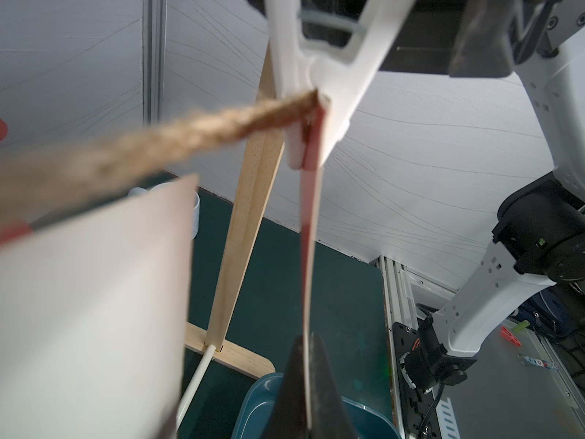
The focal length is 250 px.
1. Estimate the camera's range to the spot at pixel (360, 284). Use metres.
0.623 m
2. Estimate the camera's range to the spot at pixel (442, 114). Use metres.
0.501 m
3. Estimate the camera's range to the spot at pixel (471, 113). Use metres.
0.489 m
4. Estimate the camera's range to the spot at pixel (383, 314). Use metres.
0.585 m
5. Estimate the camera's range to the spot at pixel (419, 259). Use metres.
0.716 m
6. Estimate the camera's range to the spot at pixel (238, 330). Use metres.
0.448 m
